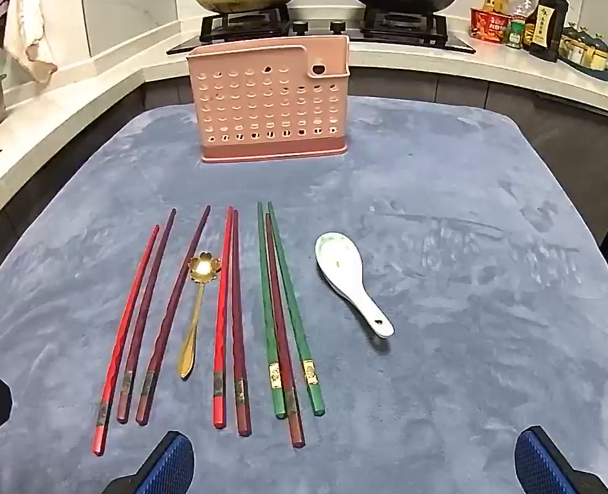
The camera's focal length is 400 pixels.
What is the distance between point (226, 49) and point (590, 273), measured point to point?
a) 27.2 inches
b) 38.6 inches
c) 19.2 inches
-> c
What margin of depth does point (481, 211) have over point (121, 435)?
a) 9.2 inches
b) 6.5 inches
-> b
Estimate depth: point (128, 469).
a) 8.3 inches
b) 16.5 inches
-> a
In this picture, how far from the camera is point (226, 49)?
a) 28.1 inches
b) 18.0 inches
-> b
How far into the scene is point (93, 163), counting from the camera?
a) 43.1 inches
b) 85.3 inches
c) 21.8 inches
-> c
